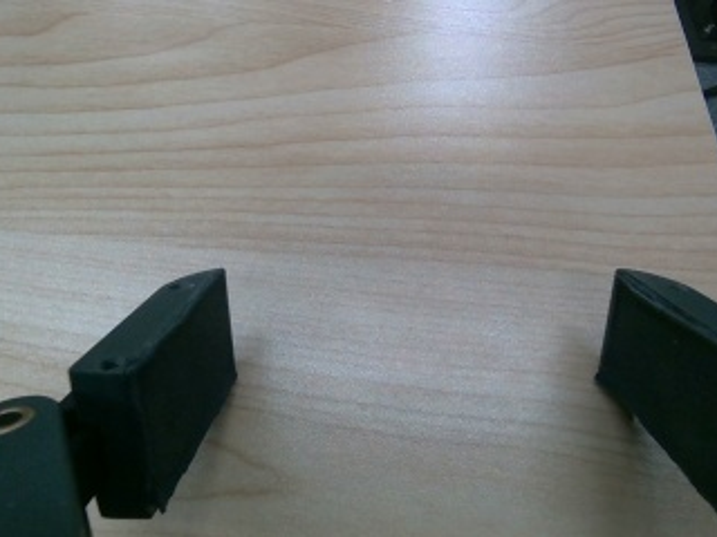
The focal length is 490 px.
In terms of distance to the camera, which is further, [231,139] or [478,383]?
[231,139]

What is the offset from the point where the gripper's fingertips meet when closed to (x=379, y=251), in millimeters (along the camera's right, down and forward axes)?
(-8, -10, 4)

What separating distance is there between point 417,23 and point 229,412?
13.1cm

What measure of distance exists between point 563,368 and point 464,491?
33 mm

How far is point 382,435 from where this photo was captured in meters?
0.096

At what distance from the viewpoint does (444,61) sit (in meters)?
0.147

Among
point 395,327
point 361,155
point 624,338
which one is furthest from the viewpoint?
point 361,155

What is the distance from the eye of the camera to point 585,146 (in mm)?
129

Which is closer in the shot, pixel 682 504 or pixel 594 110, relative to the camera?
pixel 682 504

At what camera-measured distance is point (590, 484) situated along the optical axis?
90mm

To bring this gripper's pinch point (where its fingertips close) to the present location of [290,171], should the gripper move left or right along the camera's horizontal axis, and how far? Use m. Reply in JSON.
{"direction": "left", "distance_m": 0.031}

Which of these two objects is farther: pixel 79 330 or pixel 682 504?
pixel 79 330

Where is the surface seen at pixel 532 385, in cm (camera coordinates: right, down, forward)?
(3.6, 2.4, 9.9)

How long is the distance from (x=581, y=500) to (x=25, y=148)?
160 millimetres

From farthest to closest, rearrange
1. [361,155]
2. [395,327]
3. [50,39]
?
[50,39] > [361,155] > [395,327]

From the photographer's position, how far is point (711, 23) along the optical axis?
1127 mm

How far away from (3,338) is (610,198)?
146 millimetres

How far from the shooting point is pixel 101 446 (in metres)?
0.064

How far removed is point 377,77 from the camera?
14.5 cm

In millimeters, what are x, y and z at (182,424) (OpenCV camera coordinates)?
(-26, 23, 72)

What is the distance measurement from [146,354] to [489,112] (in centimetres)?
11.2

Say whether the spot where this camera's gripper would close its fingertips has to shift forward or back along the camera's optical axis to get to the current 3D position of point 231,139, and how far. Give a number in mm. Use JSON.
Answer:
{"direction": "forward", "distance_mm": 23}

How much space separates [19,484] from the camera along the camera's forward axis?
0.052 metres

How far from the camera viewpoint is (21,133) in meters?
0.139

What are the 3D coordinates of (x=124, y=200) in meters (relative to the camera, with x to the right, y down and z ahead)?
(-0.060, -0.017, 0.126)

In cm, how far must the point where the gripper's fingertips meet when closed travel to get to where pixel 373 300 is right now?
1.0
